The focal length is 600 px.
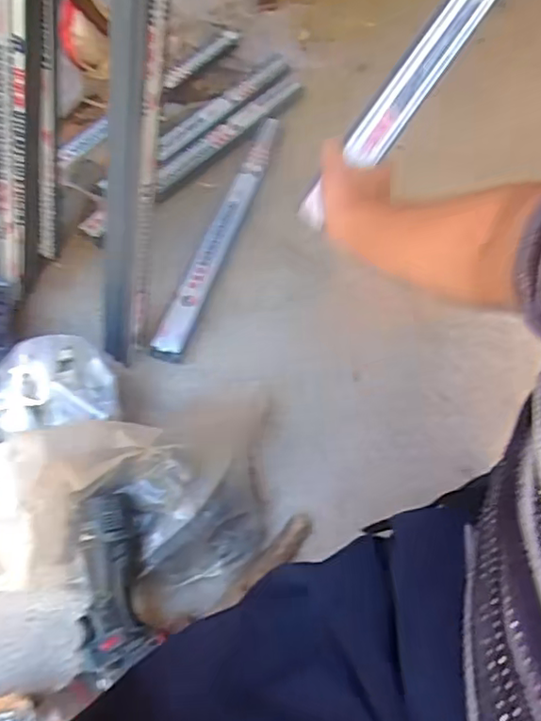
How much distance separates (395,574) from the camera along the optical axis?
389 millimetres

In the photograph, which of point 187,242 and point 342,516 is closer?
point 342,516

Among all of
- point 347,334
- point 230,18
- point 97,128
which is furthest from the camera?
point 230,18

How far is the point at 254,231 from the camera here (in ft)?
3.440

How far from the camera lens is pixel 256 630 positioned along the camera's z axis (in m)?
0.421

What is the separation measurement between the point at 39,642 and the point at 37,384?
0.283m

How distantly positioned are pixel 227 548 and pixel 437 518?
377 millimetres

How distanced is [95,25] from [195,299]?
0.711 metres

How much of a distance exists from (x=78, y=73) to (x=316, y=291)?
72.5 centimetres

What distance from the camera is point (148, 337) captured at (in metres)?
0.867

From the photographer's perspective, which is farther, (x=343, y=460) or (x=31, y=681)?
(x=343, y=460)

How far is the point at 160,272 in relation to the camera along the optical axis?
981mm

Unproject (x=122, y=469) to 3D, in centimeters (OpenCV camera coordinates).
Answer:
(-17.3, 12.6, 69.7)

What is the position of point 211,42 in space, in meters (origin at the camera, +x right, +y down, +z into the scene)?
(-0.142, -0.775, 1.388)

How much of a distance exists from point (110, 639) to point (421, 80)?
68.7 centimetres

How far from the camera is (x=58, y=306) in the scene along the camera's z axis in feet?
2.949

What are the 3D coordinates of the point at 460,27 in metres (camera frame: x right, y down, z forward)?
(0.215, -0.380, 0.676)

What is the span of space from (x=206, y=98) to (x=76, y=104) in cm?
29.2

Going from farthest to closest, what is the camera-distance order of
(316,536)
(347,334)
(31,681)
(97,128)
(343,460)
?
(97,128)
(347,334)
(343,460)
(316,536)
(31,681)

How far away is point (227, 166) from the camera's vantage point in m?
1.166

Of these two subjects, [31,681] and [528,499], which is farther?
[31,681]

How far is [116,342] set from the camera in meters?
0.861

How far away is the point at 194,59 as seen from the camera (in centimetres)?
132.2
